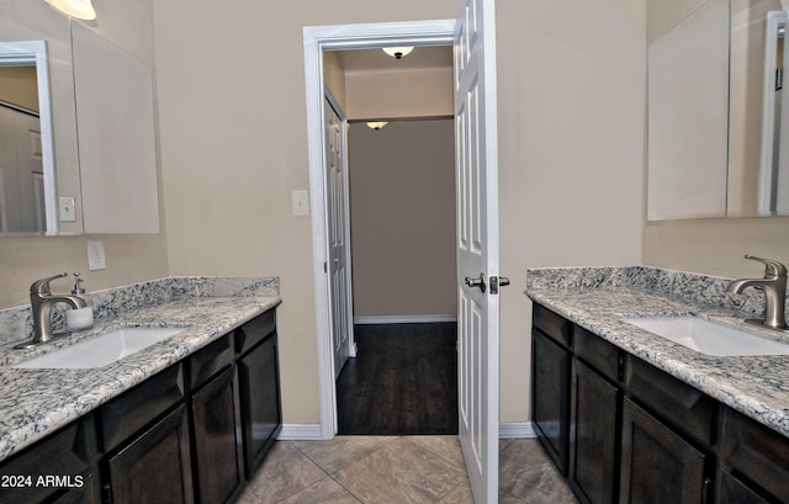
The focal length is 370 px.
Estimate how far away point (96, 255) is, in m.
1.507
